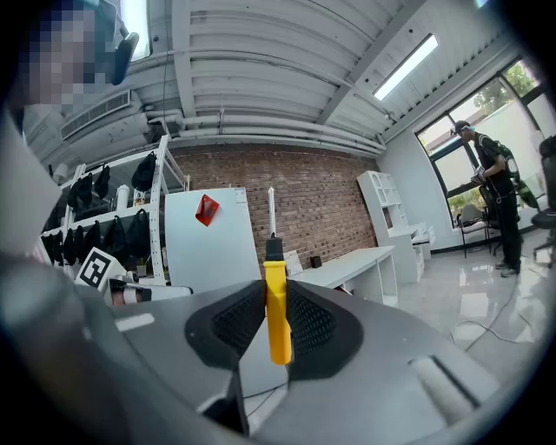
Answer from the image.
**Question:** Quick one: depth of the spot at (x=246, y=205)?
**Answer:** 83 cm

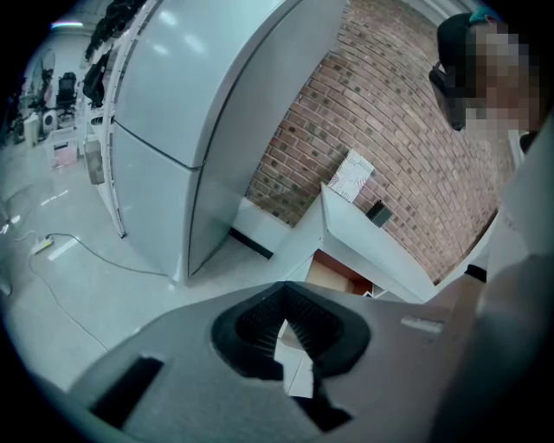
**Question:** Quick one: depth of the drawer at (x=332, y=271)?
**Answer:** 48 cm

